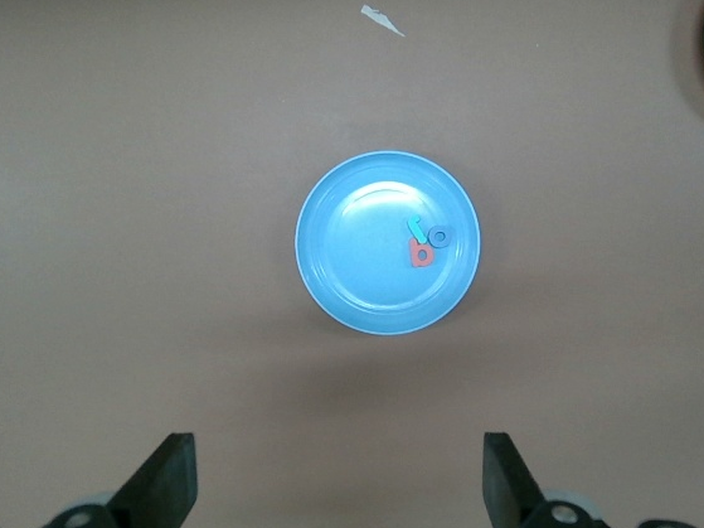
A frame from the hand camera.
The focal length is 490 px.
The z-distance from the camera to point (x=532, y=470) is 566 mm.
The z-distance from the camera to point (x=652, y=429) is 555 mm.
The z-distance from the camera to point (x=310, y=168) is 538 mm.
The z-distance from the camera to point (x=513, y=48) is 515 mm.
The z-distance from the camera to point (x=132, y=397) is 575 mm.
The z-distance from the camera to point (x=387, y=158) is 517 mm.
